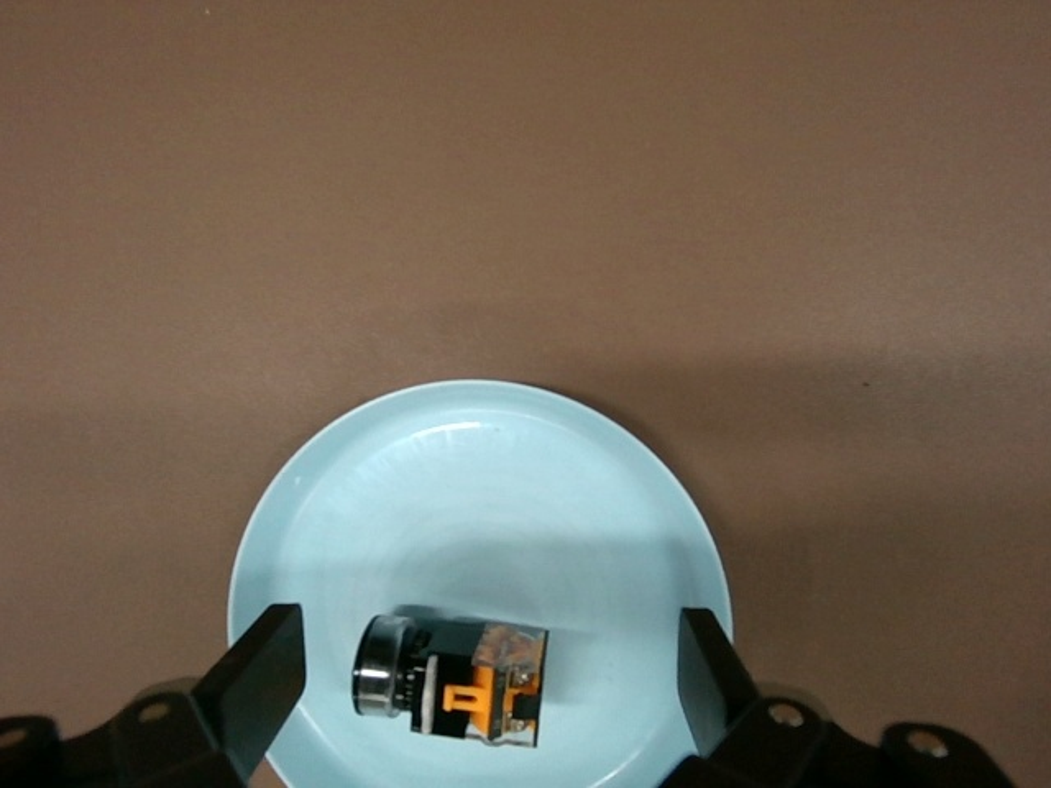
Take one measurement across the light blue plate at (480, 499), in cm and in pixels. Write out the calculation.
Physical size ≈ 18.3 cm
Edges: (232, 584), (725, 584)
Size in pixels = 725 - 232 = 493 px
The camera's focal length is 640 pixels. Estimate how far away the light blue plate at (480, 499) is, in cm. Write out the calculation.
Depth = focal length · physical size / size in pixels = 640 · 18.3 / 493 = 23.8 cm
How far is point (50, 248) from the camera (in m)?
0.258
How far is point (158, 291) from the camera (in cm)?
25.5
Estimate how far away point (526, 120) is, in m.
0.245
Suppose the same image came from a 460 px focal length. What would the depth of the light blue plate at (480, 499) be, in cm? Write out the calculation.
Depth = focal length · physical size / size in pixels = 460 · 18.3 / 493 = 17.1 cm
